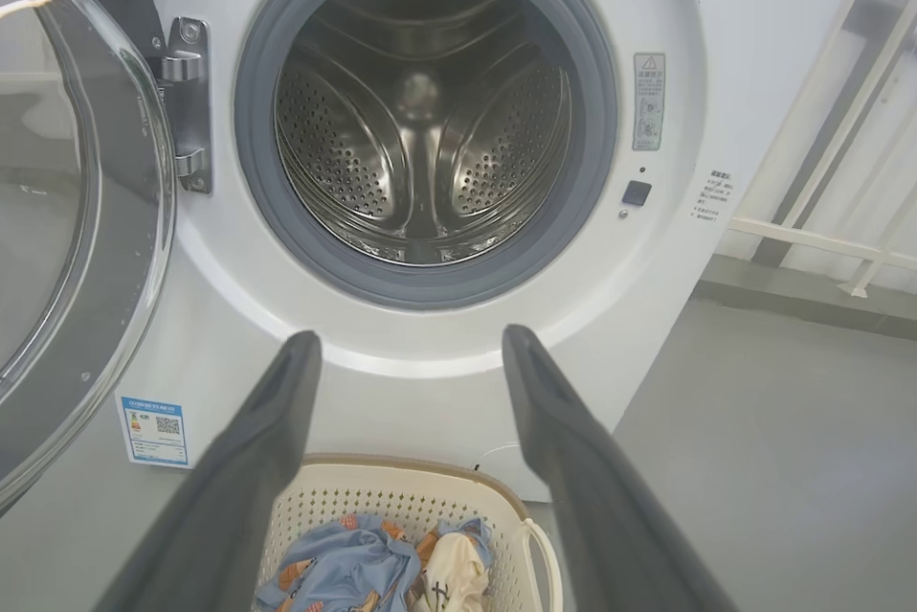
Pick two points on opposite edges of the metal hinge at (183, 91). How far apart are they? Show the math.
Actual size: about 13.7 cm
Edge pixels: (181, 17), (187, 189)
Size in the image = sqrt((187 - 181)^2 + (189 - 17)^2) = 172 px
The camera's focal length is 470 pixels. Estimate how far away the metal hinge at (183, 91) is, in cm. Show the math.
Depth = focal length * actual size / size in the image = 470 * 13.7 / 172 = 37.4 cm
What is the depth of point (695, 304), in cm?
137.6
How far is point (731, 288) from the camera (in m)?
1.403
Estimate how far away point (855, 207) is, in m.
1.439
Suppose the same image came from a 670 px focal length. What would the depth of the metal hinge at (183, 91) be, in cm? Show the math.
Depth = focal length * actual size / size in the image = 670 * 13.7 / 172 = 53.4 cm
